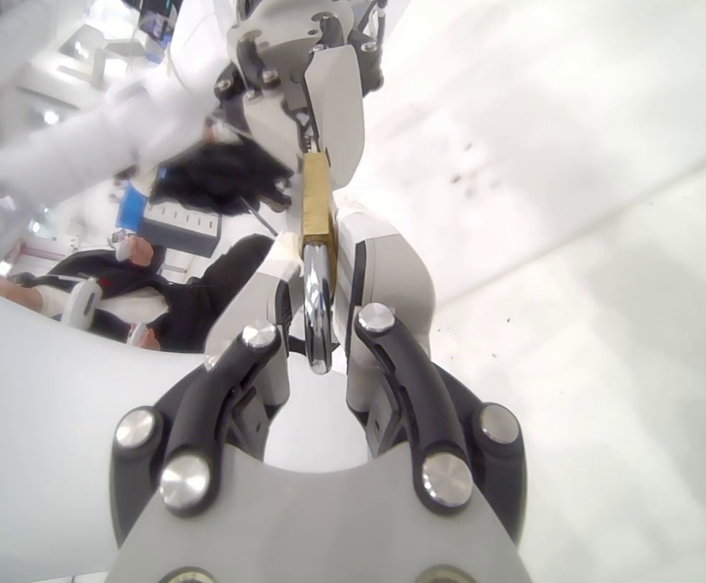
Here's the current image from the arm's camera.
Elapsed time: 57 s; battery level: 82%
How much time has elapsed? The elapsed time is 57 s.
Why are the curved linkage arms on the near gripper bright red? They aren't red; they're black.
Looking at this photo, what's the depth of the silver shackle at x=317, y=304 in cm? 11 cm.
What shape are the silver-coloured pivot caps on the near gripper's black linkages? The silver-coloured pivot caps are round.
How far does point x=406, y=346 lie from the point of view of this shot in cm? 8 cm.
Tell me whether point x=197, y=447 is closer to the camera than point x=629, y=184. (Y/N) Y.
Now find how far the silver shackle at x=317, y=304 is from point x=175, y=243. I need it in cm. 350 cm.
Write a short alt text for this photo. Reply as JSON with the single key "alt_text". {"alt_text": "Wrist view of a robot gripper near a padlock, with another gripper opposite and a person in the background"}
